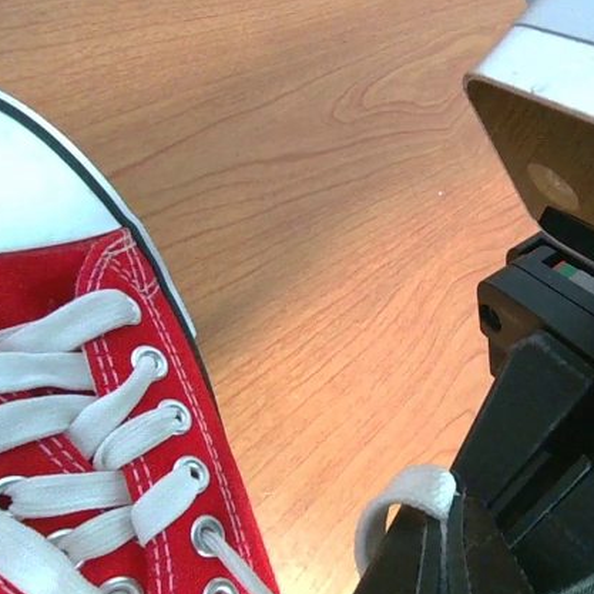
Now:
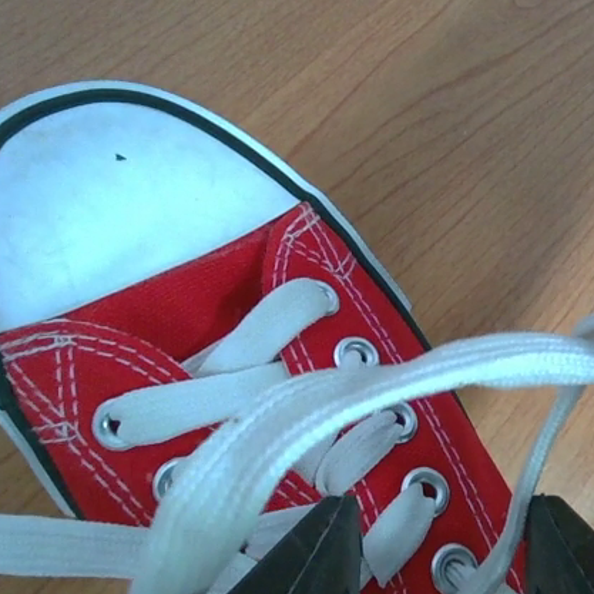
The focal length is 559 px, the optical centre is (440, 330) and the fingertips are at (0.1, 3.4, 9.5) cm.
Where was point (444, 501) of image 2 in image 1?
[205, 484]
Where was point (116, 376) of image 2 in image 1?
out of view
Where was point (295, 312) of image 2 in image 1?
[102, 316]
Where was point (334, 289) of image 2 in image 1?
[138, 305]
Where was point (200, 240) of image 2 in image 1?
[25, 236]
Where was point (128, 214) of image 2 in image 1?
out of view
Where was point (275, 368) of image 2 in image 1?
[75, 357]
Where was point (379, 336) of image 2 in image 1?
[169, 351]
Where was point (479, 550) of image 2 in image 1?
[227, 524]
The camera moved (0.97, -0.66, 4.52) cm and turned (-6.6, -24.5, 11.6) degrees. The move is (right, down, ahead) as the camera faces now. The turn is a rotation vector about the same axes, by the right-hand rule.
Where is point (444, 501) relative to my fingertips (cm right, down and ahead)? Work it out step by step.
In image 1: (205, 484)
Lens distortion: small
With the camera's turn undone = (205, 484) rotated by (6.6, 24.5, -11.6) degrees = (483, 425)
Parallax in y = 425 - 501 = -76 px
Pixels from centre = 425 - 330 = 95 px
Depth = (focal length * move down - pixels from centre * move ahead) / parallax = (559 * (-0.66) - 95 * 4.52) / (-76) = (-368.94 - 429.4) / (-76) = -798.34 / (-76) = 10.5 cm
Right of the camera = (x - centre x) * depth / focal length = (444 - 440) * 10.5 / 559 = 0.1 cm
Down from the camera = (y - centre y) * depth / focal length = (501 - 330) * 10.5 / 559 = 3.2 cm
Offset = (right, down, depth) - fingertips = (0.1, 3.2, 10.5) - (0.1, 3.4, 9.5) = (0.0, -0.2, 1.0) cm
Between the fingers? maybe
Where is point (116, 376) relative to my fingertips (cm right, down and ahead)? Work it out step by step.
In image 1: out of view, so can't triangulate
Depth ≈ 10.4 cm
Right of the camera = (x - centre x) * depth / focal length = (116 - 440) * 10.4 / 559 = -6.0 cm
Down from the camera = (y - centre y) * depth / focal length = (376 - 330) * 10.4 / 559 = 0.9 cm
Offset = (right, down, depth) - fingertips = (-6.0, 0.9, 10.4) - (0.1, 3.4, 9.5) = (-6.1, -2.5, 0.9) cm
Between the fingers? no
